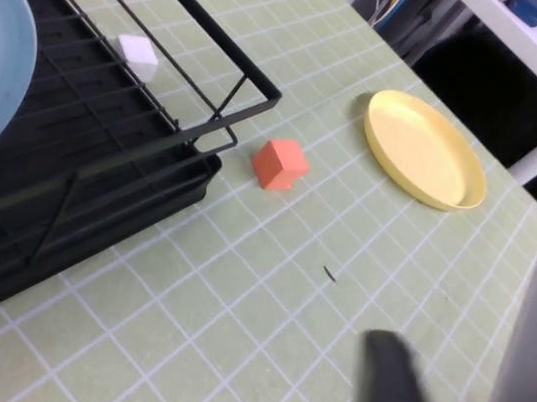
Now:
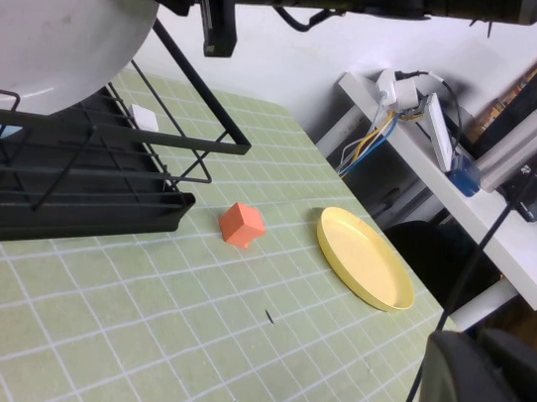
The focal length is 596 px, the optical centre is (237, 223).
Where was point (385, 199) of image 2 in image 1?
[423, 11]
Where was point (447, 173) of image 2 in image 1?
[506, 2]
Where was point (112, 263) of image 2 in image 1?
[139, 277]
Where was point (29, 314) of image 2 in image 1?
[56, 391]
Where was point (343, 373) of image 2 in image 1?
[420, 315]
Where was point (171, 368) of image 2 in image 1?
[232, 394]
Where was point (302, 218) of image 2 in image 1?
[346, 116]
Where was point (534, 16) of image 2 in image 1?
out of view
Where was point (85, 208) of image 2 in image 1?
[92, 221]
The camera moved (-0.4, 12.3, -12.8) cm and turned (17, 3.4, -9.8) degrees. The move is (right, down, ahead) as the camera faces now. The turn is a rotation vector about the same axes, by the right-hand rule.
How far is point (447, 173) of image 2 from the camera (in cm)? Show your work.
In image 1: (506, 2)
Lens distortion: small
Without the rotation = (506, 2) rotated by (-17, -3.4, 9.8) degrees = (469, 232)
Disparity in y = 232 - 173 = 59 px
Pixels from centre = 232 - 223 = 9 px
Depth = (focal length × move down - pixels from centre × move ahead) / disparity = (596 × 12.3 - 9 × (-12.8)) / 59 = (7330.8 - (-115.2)) / 59 = 7446 / 59 = 126.2 cm
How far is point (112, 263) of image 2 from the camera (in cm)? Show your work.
In image 1: (139, 277)
Lens distortion: small
Without the rotation = (139, 277) rotated by (-17, -3.4, 9.8) degrees = (69, 444)
Disparity in y = 444 - 263 = 181 px
Pixels from centre = 444 - 223 = 221 px
Depth = (focal length × move down - pixels from centre × move ahead) / disparity = (596 × 12.3 - 221 × (-12.8)) / 181 = (7330.8 - (-2828.8)) / 181 = 10159.6 / 181 = 56.1 cm
